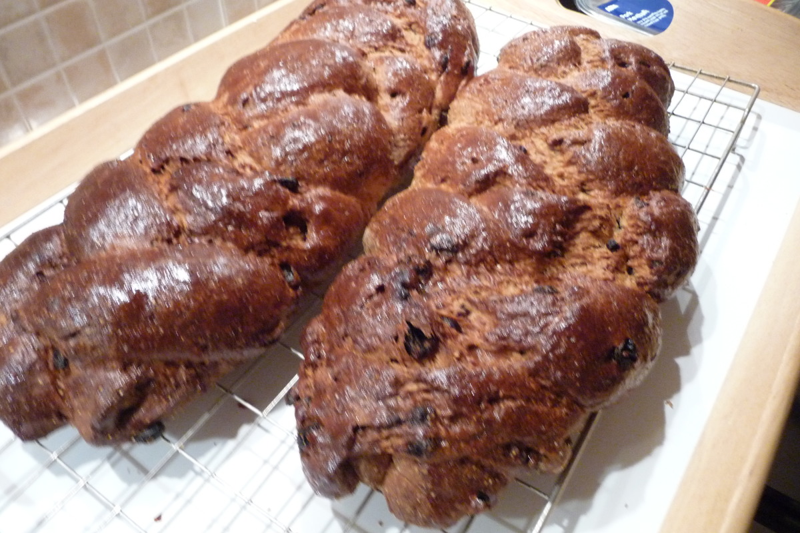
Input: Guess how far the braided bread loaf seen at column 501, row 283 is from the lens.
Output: about 44.1cm
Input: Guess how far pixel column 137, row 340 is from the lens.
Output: about 42.5cm
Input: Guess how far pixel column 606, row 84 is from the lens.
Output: about 53.0cm
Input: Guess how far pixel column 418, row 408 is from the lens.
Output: about 40.5cm
